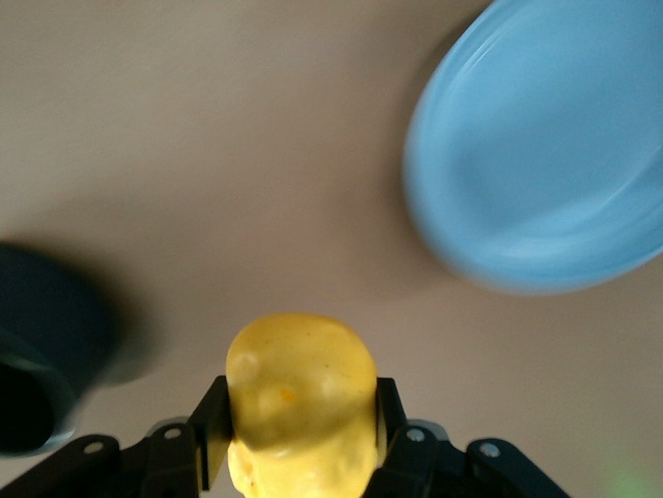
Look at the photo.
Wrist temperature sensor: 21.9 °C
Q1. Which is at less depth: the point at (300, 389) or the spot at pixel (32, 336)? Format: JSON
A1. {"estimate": "point at (300, 389)"}

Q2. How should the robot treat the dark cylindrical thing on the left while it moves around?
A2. Steer clear of it so that it doesn't get knocked over.

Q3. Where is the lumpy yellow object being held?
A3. Between the black gripper jaws

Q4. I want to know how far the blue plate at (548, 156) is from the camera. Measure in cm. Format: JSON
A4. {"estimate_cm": 24.7}

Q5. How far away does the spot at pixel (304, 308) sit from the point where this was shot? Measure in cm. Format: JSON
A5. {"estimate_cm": 32.7}

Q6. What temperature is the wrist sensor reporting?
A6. The wrist sensor is reporting 21.9 °C.

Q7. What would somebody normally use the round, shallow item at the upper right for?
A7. Serving or holding food

